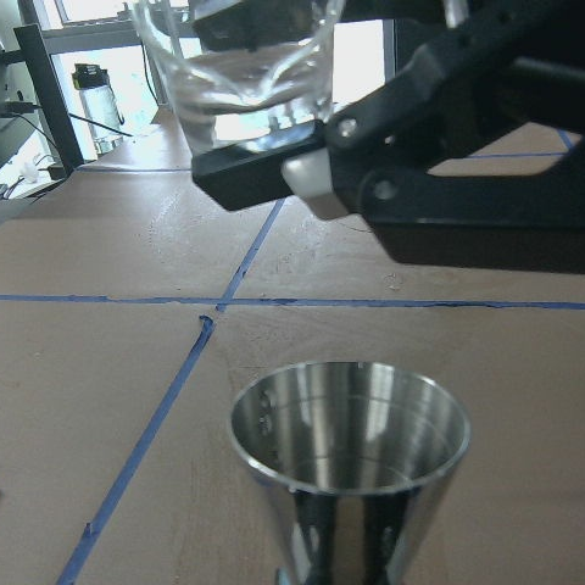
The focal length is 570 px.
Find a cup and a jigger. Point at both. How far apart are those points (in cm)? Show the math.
Cup: at (244, 66), depth ≈ 13.8 cm
Jigger: at (352, 447), depth ≈ 18.4 cm
Difference in the image plane ≈ 11.0 cm
Depth difference = 18.4 − 13.8 = 4.6 cm
Distance = √(difference in the image plane² + depth difference²) = √(11.0² + 4.6²) = 11.9 cm
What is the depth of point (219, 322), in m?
0.531
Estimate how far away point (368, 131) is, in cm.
13.3
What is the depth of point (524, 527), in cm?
31.7
